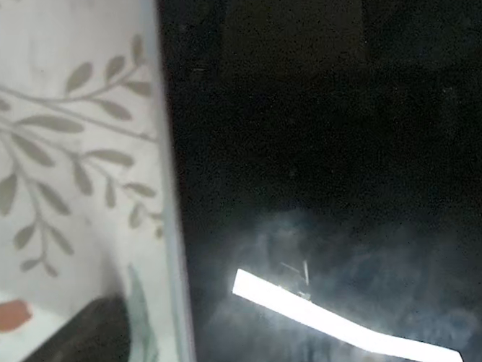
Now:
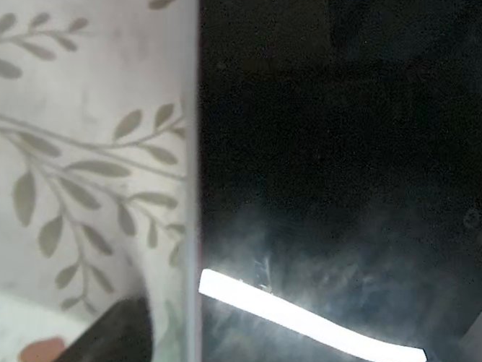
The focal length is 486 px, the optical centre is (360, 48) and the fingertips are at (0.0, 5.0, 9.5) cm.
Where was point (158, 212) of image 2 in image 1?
[114, 171]
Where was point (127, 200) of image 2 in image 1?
[81, 157]
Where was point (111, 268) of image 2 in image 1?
[69, 229]
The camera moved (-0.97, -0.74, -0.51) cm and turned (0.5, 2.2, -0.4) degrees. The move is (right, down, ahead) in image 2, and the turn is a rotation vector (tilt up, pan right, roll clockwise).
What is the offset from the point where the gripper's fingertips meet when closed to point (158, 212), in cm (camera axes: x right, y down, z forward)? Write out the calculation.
Match in image 1: (114, 171)
Lens distortion: small
Corrected for the turn = (114, 171) rotated by (-0.5, -2.2, 0.4) degrees = (89, 176)
Disparity in x = 89 - 158 = -69 px
Pixels from centre = 89 - 360 = -271 px
Depth = (focal length × move right - pixels from centre × move ahead) / disparity = (486 × (-0.97) - (-271) × (-0.51)) / (-69) = (-471.42 - 138.21) / (-69) = -609.63 / (-69) = 8.8 cm
Right of the camera ≈ -3.7 cm
Down from the camera ≈ 2.8 cm
From the fingertips = (right, down, depth) - fingertips = (-3.7, 2.8, 8.8) - (0.0, 5.0, 9.5) = (-3.7, -2.2, -0.7) cm
Between the fingers? no
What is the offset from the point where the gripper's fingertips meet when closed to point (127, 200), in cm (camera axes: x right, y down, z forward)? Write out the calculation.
Match in image 1: (81, 157)
Lens distortion: small
Corrected for the turn = (81, 157) rotated by (-0.5, -2.2, 0.4) degrees = (54, 162)
Disparity in x = 54 - 127 = -73 px
Pixels from centre = 54 - 360 = -306 px
Depth = (focal length × move right - pixels from centre × move ahead) / disparity = (486 × (-0.97) - (-306) × (-0.51)) / (-73) = (-471.42 - 156.06) / (-73) = -627.48 / (-73) = 8.6 cm
Right of the camera ≈ -4.1 cm
Down from the camera ≈ 2.5 cm
From the fingertips = (right, down, depth) - fingertips = (-4.1, 2.5, 8.6) - (0.0, 5.0, 9.5) = (-4.1, -2.5, -0.9) cm
Between the fingers? no
